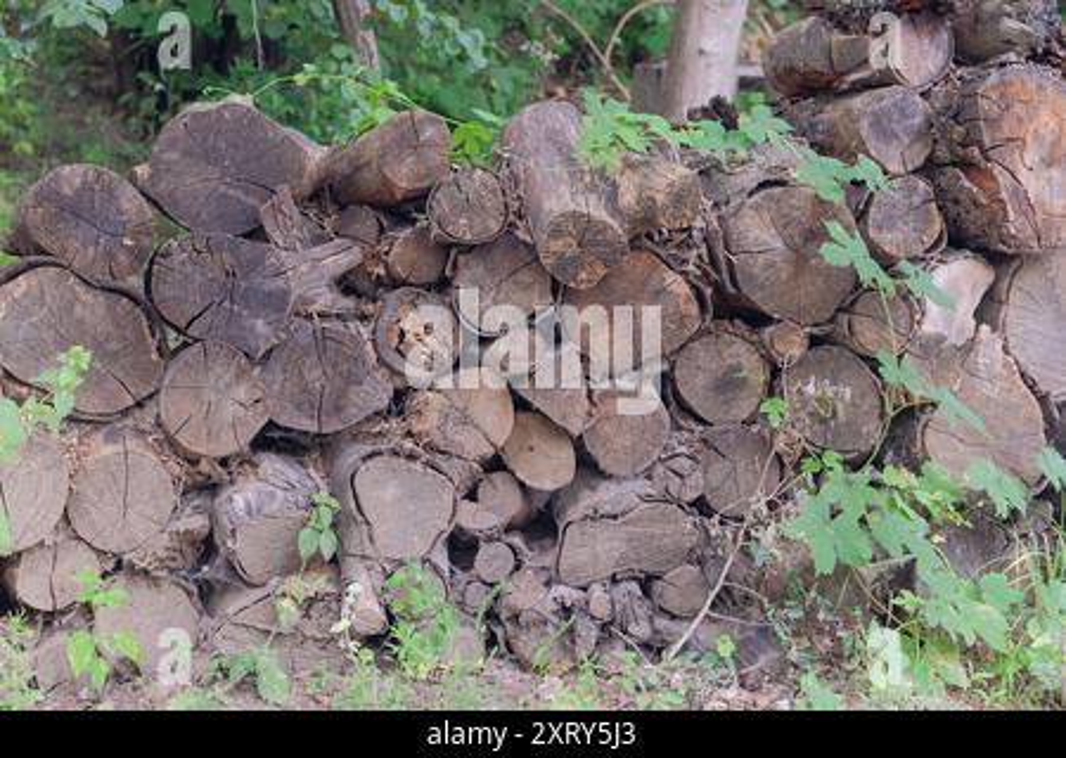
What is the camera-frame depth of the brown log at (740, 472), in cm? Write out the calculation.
Edge pixels: (738, 424), (738, 519)
Actual size across the line of sight ≈ 29.0 cm
Size in the image = 519 - 424 = 95 px
Focal length ≈ 1460 px
Depth = focal length * actual size / size in the image = 1460 * 29.0 / 95 = 445.7 cm
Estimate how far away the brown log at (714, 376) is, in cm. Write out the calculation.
Edge pixels: (671, 376), (770, 376)
Actual size across the line of sight ≈ 29.9 cm
Size in the image = 770 - 671 = 99 px
Depth = focal length * actual size / size in the image = 1460 * 29.9 / 99 = 440.9 cm
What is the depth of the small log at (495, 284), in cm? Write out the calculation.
Edge pixels: (460, 321), (549, 276)
Actual size across the line of sight ≈ 28.7 cm
Size in the image = sqrt((549 - 460)^2 + (321 - 276)^2) = 100 px
Depth = focal length * actual size / size in the image = 1460 * 28.7 / 100 = 419.0 cm
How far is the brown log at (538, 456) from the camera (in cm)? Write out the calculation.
Edge pixels: (538, 413), (538, 491)
Actual size across the line of sight ≈ 22.9 cm
Size in the image = 491 - 413 = 78 px
Depth = focal length * actual size / size in the image = 1460 * 22.9 / 78 = 428.6 cm
